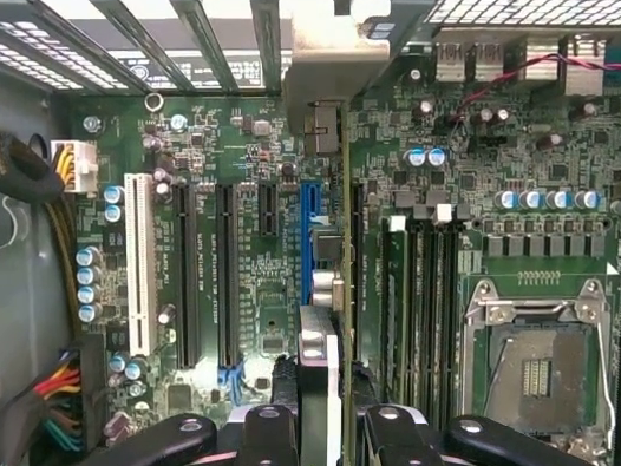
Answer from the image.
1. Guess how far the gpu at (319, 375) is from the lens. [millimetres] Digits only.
130
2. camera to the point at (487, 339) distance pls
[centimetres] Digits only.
23.7
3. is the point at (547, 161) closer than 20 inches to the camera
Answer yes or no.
yes
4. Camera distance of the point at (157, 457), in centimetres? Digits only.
8.7
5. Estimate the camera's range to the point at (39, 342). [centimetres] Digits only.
20.3
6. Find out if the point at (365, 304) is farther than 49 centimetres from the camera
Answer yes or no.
no
